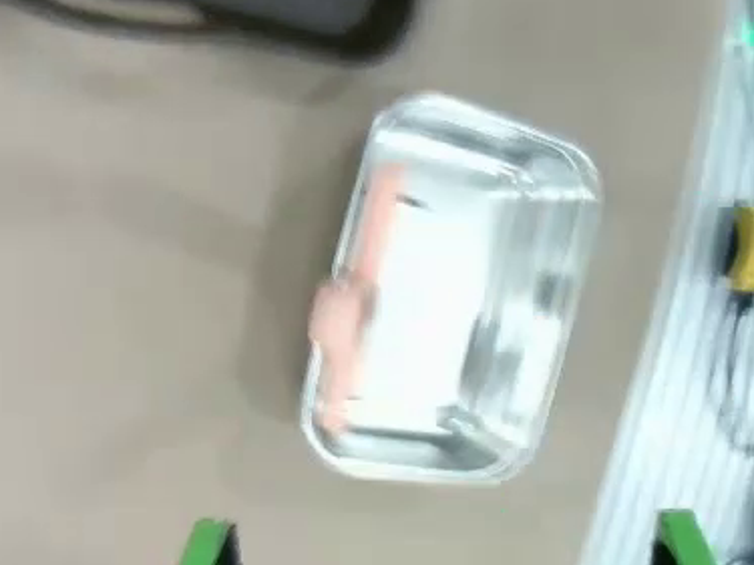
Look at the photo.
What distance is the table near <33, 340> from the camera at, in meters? It's 0.330 meters away.
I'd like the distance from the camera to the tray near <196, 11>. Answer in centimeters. The depth is 32.8 centimeters.
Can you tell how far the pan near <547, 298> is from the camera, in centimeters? Looks like 39.3 centimeters.
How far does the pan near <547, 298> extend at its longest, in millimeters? I make the pan near <547, 298> about 190 millimeters.
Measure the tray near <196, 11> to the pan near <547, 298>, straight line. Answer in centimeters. Approximately 23.8 centimeters.
